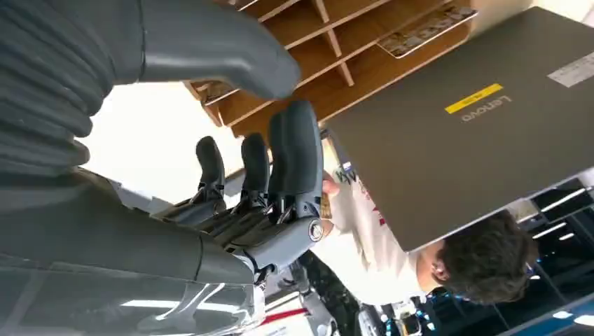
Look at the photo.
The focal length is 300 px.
Let me check the distance from pixel x=322, y=81 to the laptop lid located at x=477, y=133. I need it in centimeters.
=> 22.6
Compute the depth of the laptop lid located at x=477, y=133 in camera coordinates. I need it in centimeters.
=> 36.3
Pixel x=503, y=146 and pixel x=389, y=22: which of them is farther from the lens?
=> pixel x=503, y=146
Give an estimate of the distance between pixel x=389, y=22 and pixel x=503, y=146. I need it in centimeters.
=> 22.0
Find the distance between pixel x=395, y=54 and the camera. I need it in centimeters.
=> 19.8
Along the viewing direction, how far away is pixel x=414, y=156, in centimeters?
=> 37.7
Report the depth value at pixel x=107, y=108. I need it in centimeters.
=> 30.7
